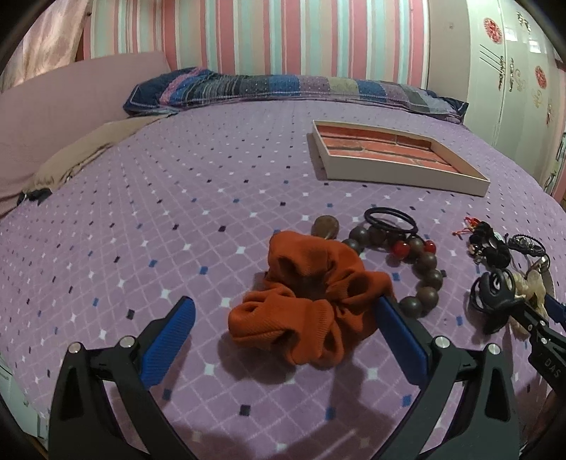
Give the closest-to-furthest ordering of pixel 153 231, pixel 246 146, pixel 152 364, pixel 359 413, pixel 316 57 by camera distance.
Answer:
pixel 152 364, pixel 359 413, pixel 153 231, pixel 246 146, pixel 316 57

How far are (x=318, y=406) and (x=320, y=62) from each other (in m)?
1.901

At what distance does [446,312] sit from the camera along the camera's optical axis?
129 millimetres

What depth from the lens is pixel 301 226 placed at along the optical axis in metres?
0.210

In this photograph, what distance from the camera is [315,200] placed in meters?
0.247

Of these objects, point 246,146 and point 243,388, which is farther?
point 246,146

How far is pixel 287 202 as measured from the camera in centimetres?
24.3

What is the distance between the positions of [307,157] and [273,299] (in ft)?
0.979

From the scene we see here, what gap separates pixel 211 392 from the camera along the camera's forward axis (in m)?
0.104

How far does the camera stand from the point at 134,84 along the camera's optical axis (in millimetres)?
962

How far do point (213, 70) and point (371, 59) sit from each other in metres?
1.293

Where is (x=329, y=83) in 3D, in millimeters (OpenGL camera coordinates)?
(245, 799, -955)

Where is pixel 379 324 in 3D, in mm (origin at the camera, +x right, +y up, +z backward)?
(51, -48, -99)

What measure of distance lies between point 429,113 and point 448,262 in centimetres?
131.4

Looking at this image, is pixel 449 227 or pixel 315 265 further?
pixel 449 227

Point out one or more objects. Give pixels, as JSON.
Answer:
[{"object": "orange scrunchie", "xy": [311, 301]}, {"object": "tan cloth", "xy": [78, 156]}, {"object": "brown bead bracelet", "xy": [421, 269]}, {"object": "black hair tie", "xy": [391, 219]}]

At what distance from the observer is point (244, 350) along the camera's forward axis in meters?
0.125

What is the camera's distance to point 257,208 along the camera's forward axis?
0.769 ft
